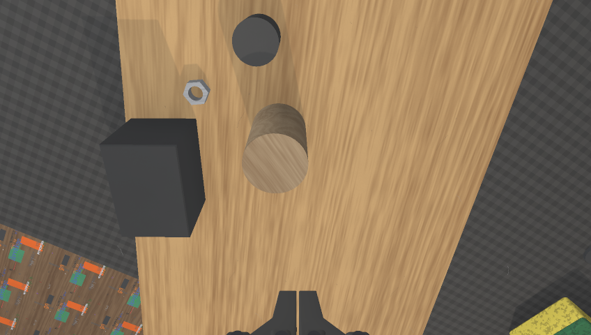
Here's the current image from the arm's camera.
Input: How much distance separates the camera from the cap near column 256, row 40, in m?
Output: ~0.229 metres
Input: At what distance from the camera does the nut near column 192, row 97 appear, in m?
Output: ~0.271 metres
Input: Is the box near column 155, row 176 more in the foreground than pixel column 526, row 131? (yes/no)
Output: yes
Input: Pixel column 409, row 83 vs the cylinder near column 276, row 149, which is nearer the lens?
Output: the cylinder near column 276, row 149
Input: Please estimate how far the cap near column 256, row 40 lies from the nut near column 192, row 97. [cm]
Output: ~7.2 centimetres
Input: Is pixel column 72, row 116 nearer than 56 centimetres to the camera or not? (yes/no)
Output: yes
